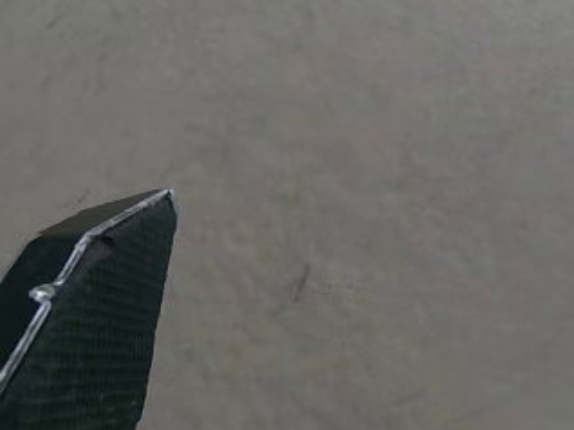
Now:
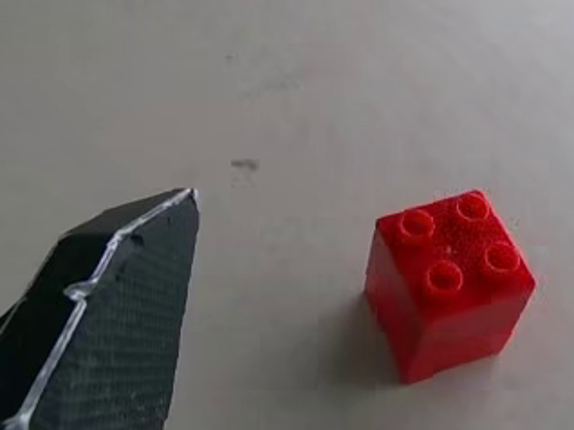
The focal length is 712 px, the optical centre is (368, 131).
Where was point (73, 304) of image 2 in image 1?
on the gripper
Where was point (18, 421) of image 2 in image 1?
on the gripper
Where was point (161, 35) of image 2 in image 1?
out of view
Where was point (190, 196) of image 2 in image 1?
on the gripper
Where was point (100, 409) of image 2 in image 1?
on the gripper
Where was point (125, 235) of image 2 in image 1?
on the gripper
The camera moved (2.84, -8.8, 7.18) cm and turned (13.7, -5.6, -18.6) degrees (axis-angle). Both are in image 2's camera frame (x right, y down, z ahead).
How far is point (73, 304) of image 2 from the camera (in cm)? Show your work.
Same point in image 1: it moves with the camera, so can't triangulate
Estimated depth ≈ 6.8 cm
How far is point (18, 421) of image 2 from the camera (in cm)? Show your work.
Same point in image 1: it moves with the camera, so can't triangulate
Estimated depth ≈ 5.8 cm
